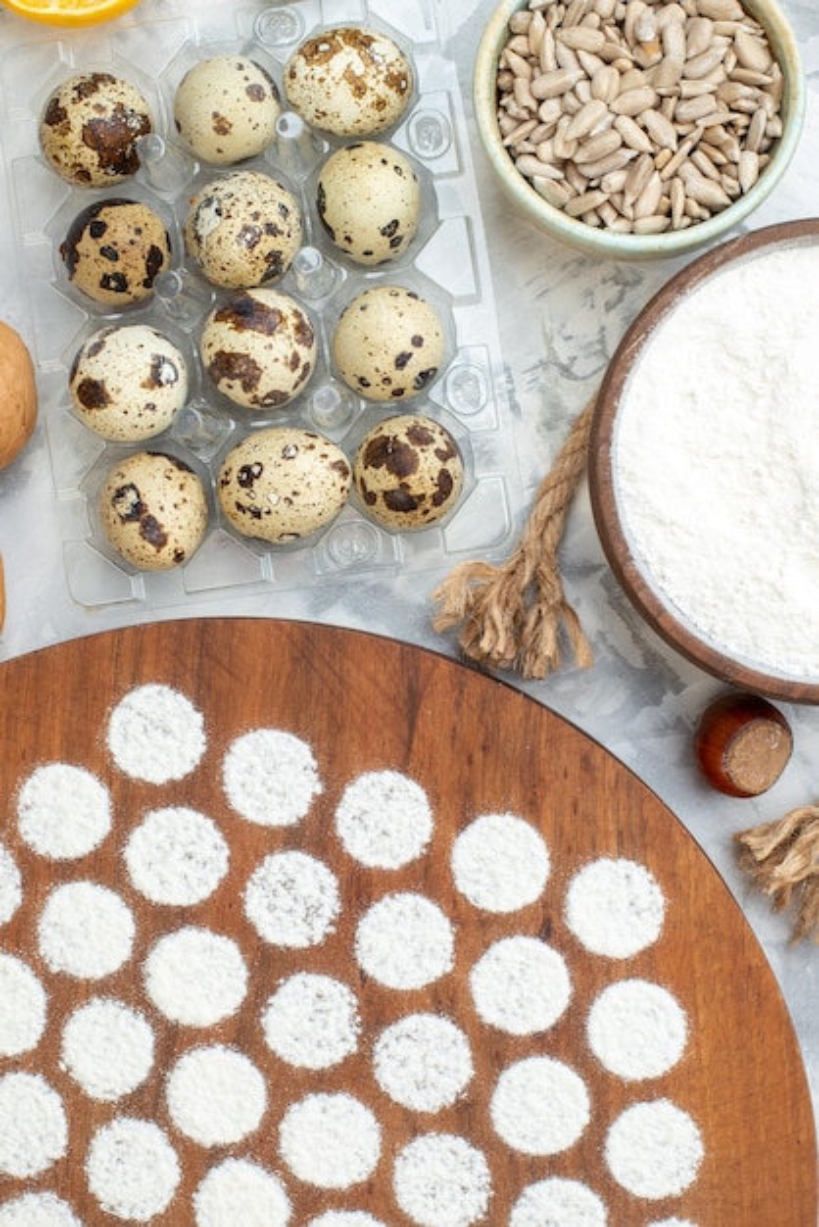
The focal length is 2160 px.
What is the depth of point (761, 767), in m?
0.52
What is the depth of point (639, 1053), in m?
0.50
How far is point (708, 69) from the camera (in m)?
0.51
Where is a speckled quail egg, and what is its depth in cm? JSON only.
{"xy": [283, 485], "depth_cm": 50.3}
